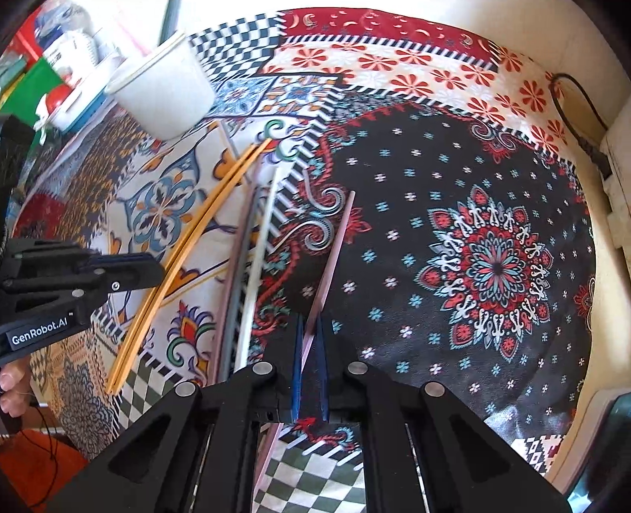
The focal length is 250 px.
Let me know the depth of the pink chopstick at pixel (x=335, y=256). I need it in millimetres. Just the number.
137
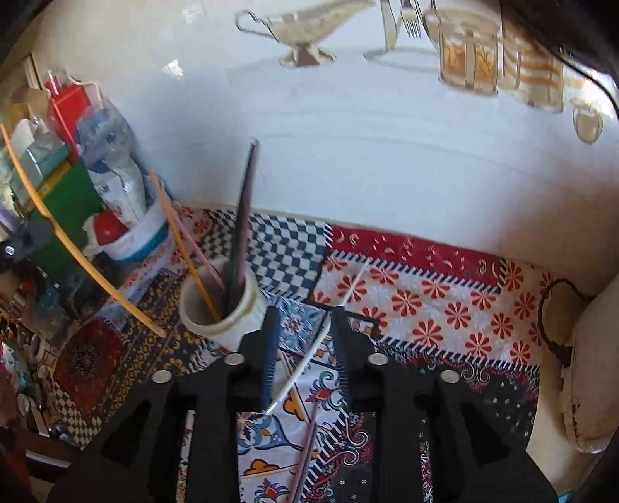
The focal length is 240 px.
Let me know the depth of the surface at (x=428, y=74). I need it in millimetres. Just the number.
135
